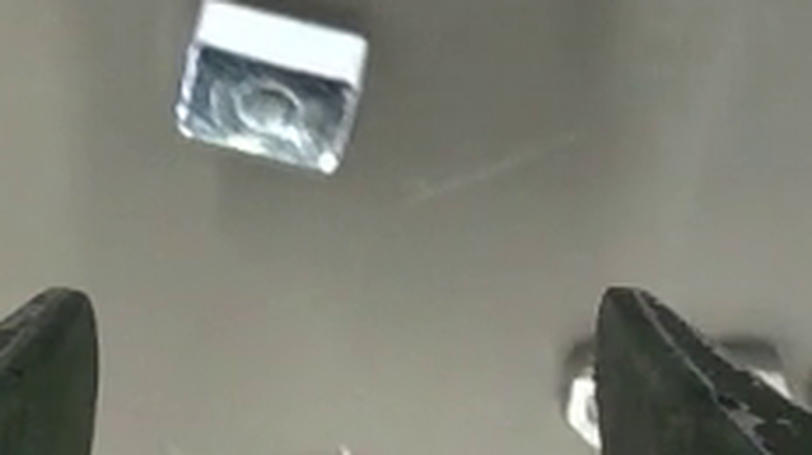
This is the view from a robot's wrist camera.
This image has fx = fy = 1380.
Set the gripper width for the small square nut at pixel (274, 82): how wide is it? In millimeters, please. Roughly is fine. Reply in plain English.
About 20 millimetres across.
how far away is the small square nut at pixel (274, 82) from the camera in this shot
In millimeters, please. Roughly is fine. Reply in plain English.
The small square nut at pixel (274, 82) sits about 160 millimetres away.
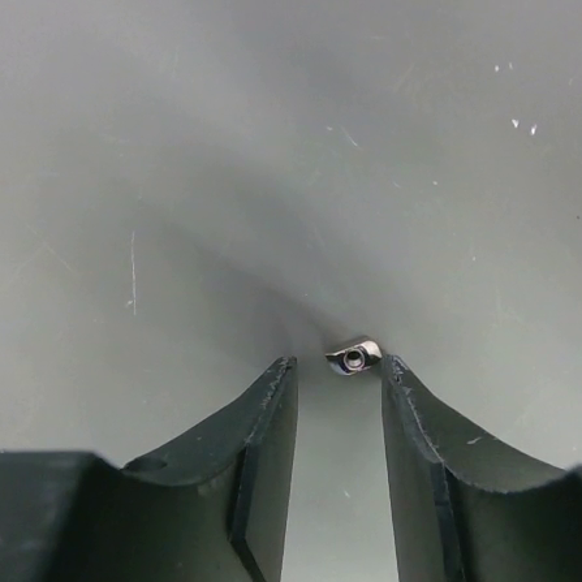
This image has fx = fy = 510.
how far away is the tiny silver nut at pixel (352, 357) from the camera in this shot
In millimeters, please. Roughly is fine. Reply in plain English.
The tiny silver nut at pixel (352, 357) sits about 148 millimetres away.
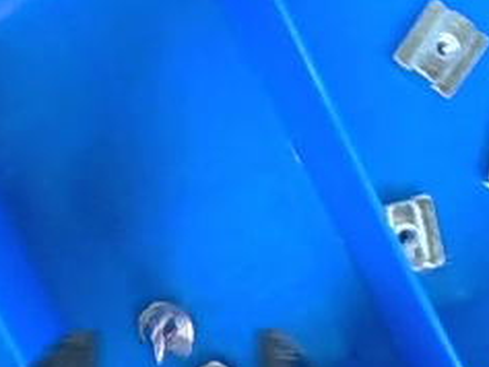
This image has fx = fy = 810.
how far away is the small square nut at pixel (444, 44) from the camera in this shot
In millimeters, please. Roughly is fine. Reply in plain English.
The small square nut at pixel (444, 44) sits about 218 millimetres away.
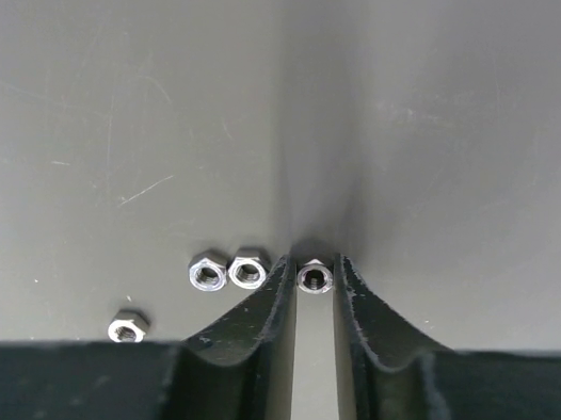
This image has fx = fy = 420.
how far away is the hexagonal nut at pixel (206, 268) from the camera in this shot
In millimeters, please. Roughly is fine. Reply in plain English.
The hexagonal nut at pixel (206, 268) sits about 153 millimetres away.
